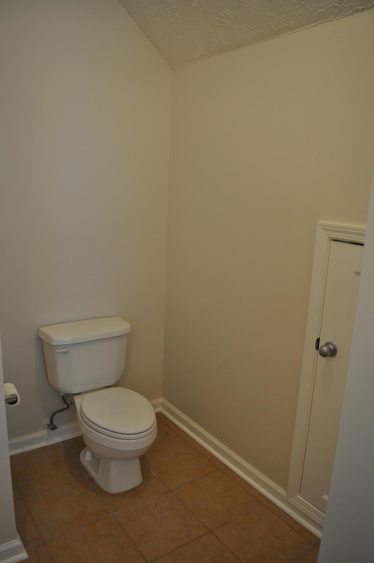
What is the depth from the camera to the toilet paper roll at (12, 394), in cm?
182.9
